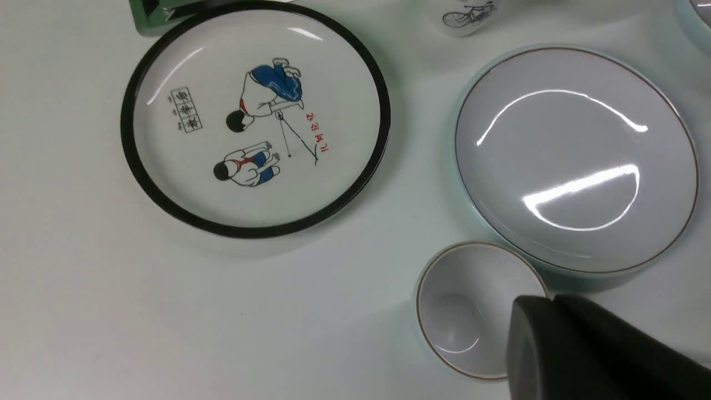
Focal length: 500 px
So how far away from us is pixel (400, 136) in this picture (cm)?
38.0cm.

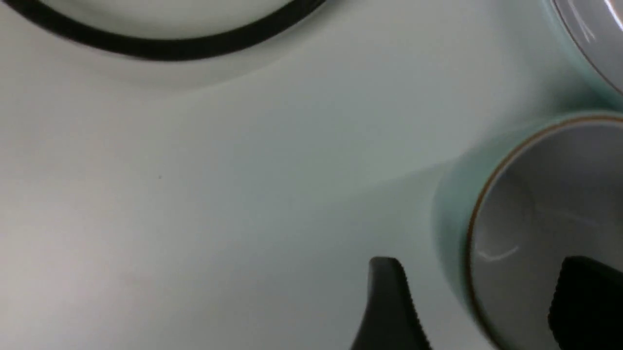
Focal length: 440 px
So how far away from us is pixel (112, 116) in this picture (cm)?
18.4cm.

